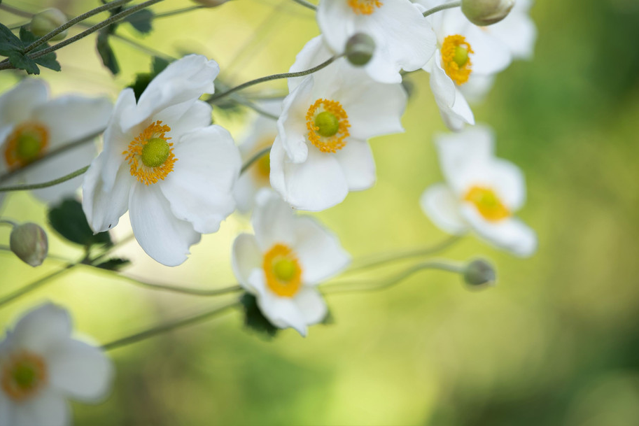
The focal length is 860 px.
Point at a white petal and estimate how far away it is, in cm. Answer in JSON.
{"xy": [204, 178], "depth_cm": 27.1}
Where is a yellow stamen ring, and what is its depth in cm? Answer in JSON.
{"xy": [150, 154], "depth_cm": 27.1}
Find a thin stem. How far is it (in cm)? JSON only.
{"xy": [169, 326], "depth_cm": 33.2}
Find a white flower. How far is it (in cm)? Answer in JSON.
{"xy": [165, 164], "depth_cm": 27.4}
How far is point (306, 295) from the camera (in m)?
0.34
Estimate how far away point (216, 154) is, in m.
0.27
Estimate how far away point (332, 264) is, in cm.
33.6
